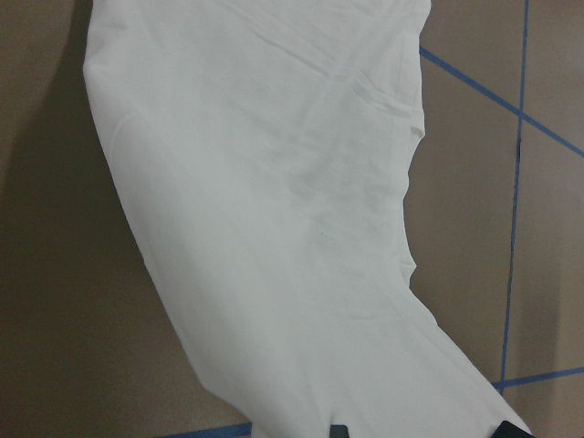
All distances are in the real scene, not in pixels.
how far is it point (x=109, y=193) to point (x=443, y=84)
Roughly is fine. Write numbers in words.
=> Forty centimetres.
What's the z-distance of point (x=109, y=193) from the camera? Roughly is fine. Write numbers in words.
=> Twenty-eight centimetres.
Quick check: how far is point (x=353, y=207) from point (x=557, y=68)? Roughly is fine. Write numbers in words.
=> Fifty-three centimetres.
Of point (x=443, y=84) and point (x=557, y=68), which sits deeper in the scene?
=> Point (x=557, y=68).
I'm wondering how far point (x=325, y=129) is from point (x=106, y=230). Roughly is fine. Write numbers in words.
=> Twenty centimetres.
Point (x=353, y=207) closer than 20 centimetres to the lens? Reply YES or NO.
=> NO.
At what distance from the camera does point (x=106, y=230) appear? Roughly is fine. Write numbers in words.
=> Twenty-eight centimetres.
